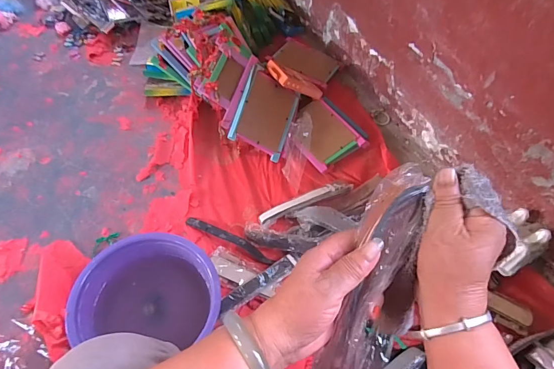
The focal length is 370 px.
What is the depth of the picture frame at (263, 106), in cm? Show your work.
Endpoints: (258, 63), (231, 140)
Real size: about 22.4 cm
Apparent size = sqrt((258 - 231)^2 + (140 - 63)^2) = 82 px
Depth = focal length * real size / apparent size = 370 * 22.4 / 82 = 101.1 cm
